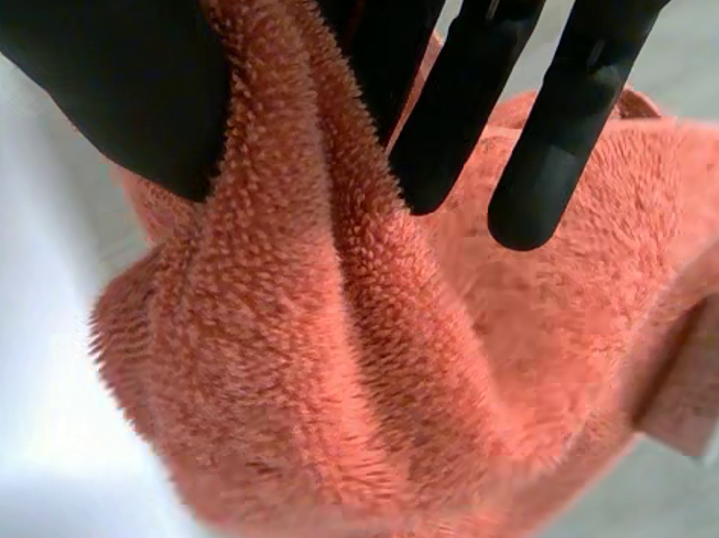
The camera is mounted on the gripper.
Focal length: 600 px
Input: How far apart are the spot at (5, 128) and the spot at (22, 254) in real space, point to point?
Output: ~7 inches
Input: How far apart are the spot at (46, 452) and the spot at (67, 295) in real space, point to point?
Output: ~7 inches
Input: How far apart are the spot at (40, 104) and the spot at (84, 222) in real space, point to point?
Output: ~6 inches
